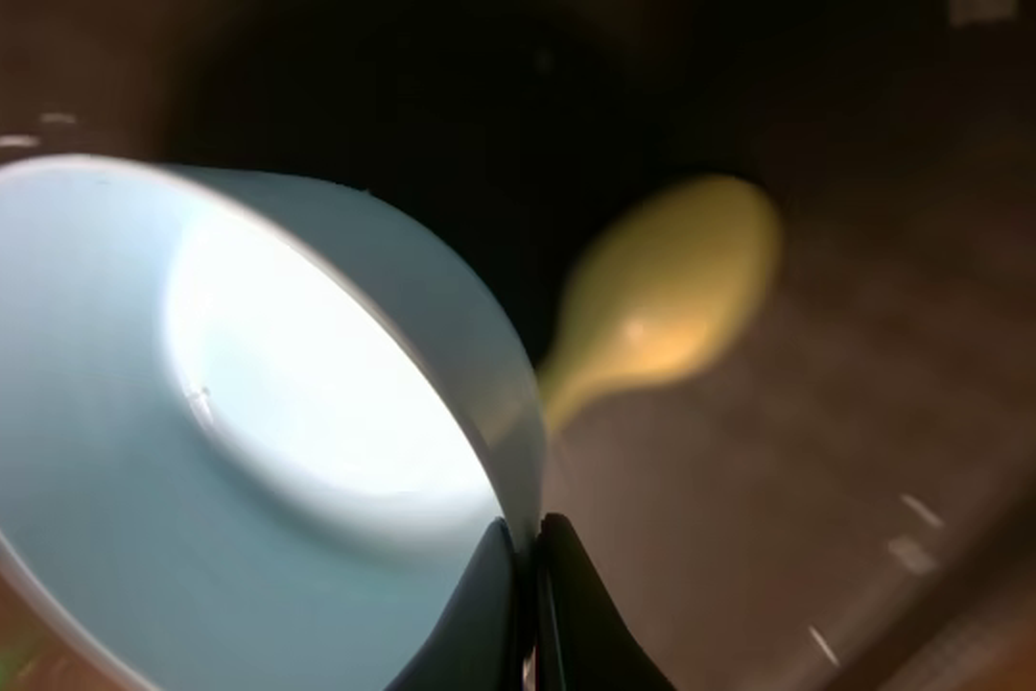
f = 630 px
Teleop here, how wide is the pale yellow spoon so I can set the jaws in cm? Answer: 5.1 cm
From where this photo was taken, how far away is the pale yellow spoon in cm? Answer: 13.0 cm
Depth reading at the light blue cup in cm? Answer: 14.3 cm
